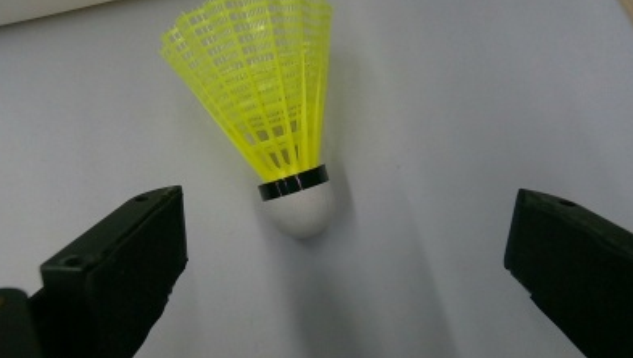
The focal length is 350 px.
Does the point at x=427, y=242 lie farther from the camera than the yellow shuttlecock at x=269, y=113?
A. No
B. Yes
B.
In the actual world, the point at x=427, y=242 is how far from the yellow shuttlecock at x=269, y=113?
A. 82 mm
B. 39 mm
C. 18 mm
A.
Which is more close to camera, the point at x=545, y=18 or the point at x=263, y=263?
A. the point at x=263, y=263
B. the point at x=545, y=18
A.
